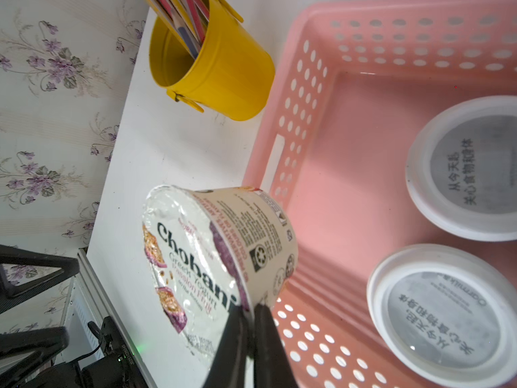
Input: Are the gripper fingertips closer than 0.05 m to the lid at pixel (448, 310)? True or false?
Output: false
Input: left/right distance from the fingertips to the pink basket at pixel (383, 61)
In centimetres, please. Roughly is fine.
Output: right: 12 cm
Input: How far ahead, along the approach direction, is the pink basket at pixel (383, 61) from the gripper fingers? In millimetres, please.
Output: ~166 mm
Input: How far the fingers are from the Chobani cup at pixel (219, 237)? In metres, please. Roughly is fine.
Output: ~0.03 m
